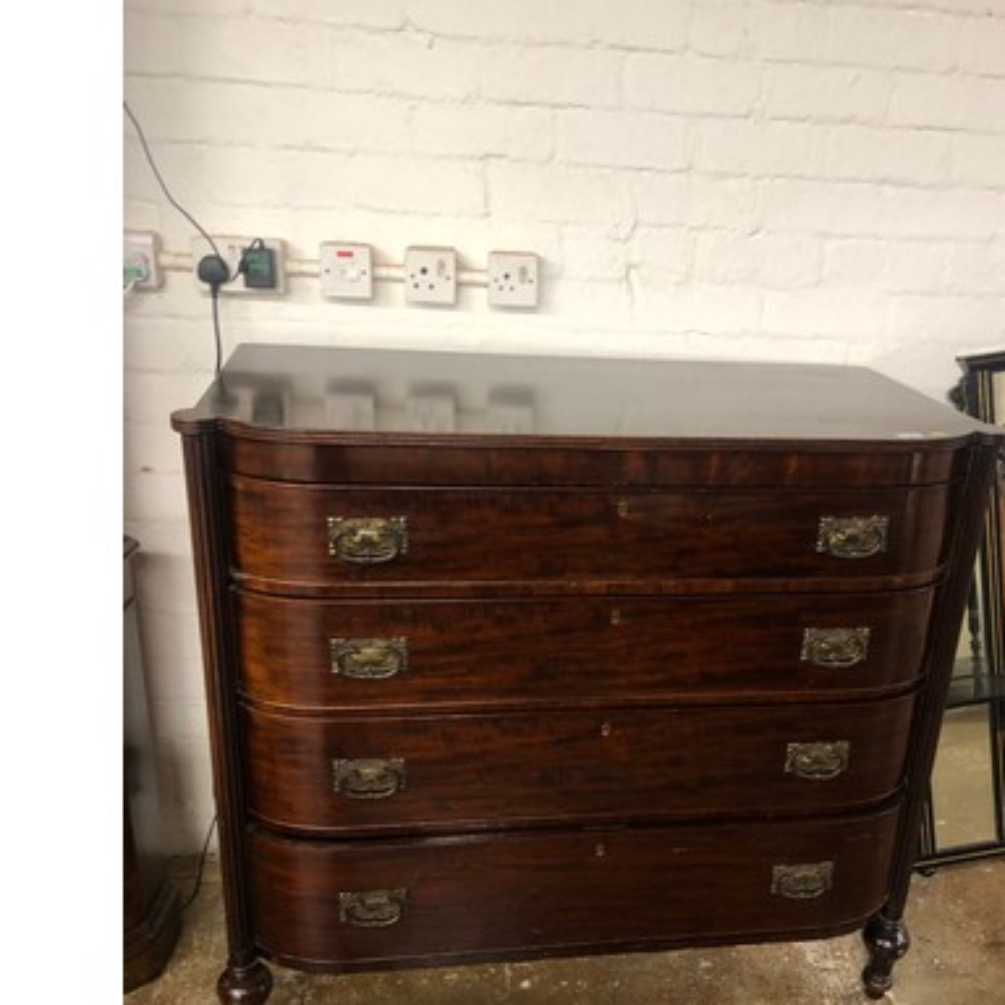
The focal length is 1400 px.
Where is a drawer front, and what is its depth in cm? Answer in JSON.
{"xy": [582, 535], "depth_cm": 200.1}
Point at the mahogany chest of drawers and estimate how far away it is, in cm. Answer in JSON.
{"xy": [566, 652], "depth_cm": 206.8}
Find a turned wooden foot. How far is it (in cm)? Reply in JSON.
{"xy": [247, 1003], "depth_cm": 226.3}
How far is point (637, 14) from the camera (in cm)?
236.0
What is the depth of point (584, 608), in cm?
204.8
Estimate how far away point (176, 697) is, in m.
2.684
